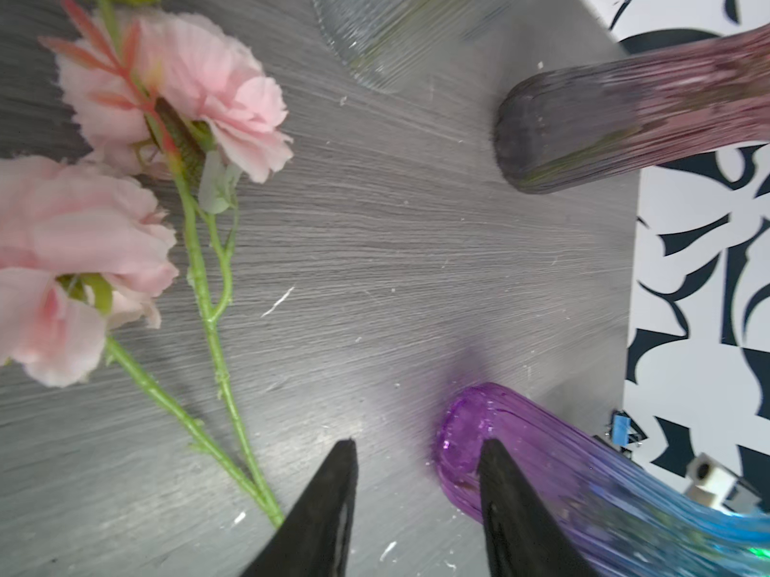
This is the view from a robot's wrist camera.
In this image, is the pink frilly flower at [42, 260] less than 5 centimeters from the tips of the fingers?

No.

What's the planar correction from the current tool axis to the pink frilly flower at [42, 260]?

11.1 centimeters to the left, then 4.8 centimeters up.

